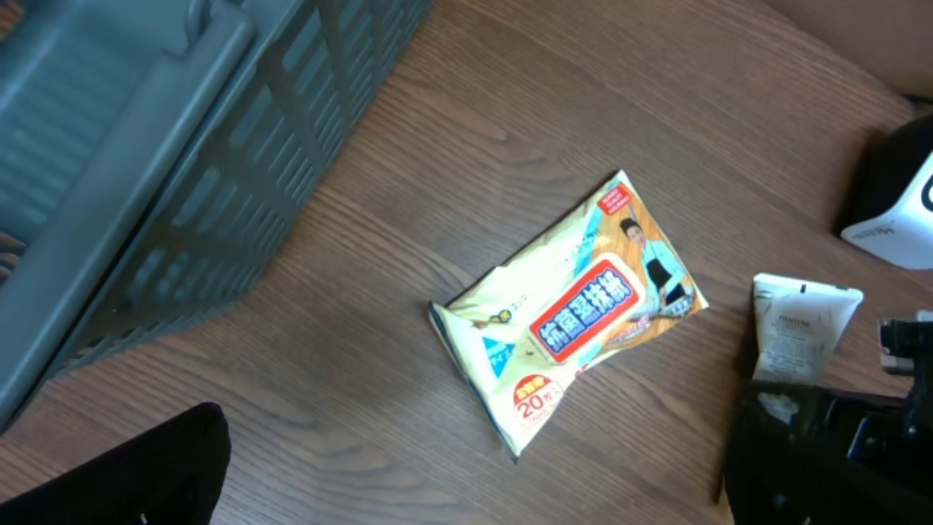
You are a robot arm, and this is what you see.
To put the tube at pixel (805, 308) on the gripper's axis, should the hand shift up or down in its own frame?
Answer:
The gripper should go down.
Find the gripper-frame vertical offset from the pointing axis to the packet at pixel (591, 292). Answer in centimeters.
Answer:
It's 10.9 cm down in the gripper's frame.
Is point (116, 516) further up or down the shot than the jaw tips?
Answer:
In the shot, point (116, 516) appears further down.
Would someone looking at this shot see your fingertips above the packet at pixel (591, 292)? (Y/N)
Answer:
N.
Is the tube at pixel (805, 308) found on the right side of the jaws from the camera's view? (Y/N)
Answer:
Y
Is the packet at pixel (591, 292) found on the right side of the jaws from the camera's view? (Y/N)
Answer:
Y
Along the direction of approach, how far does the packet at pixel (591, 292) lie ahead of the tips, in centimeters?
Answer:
Roughly 25.0 cm ahead of the tips.
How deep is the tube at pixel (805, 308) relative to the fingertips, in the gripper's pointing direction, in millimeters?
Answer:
Still 251 mm.
